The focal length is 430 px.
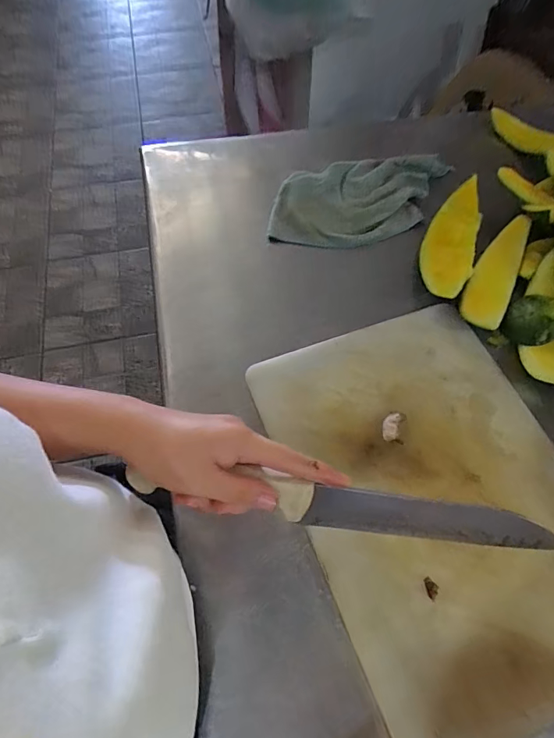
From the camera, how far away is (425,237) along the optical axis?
524 millimetres

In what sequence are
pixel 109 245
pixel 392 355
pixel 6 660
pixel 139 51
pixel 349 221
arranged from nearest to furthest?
pixel 6 660 → pixel 392 355 → pixel 349 221 → pixel 109 245 → pixel 139 51

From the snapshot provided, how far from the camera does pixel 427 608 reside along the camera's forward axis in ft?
1.10

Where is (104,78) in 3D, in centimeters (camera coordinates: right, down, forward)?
(-76.4, -128.5, 191.8)

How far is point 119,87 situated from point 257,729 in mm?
2304

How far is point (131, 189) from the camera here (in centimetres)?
165.7

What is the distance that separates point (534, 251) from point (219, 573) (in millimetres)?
480

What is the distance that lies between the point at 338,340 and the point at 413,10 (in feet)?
2.79

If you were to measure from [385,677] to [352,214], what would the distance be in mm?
463

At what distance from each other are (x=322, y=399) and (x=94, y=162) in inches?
67.48

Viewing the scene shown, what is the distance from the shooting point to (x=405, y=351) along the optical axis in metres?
0.45

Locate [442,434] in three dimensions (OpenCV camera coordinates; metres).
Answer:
(0.155, 0.062, 0.406)

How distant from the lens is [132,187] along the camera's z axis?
1657 mm

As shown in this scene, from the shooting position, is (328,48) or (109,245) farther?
(109,245)

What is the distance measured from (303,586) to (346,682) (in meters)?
0.07

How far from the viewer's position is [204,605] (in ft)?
1.14

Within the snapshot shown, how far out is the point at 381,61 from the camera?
982mm

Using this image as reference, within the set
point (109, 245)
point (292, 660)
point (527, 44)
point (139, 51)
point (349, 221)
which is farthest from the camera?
point (139, 51)

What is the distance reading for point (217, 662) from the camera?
327mm

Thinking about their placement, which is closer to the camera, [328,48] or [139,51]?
[328,48]

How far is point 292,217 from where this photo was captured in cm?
52.6

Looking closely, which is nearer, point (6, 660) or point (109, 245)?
point (6, 660)

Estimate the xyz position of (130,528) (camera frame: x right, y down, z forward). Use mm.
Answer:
(-93, 101, 276)
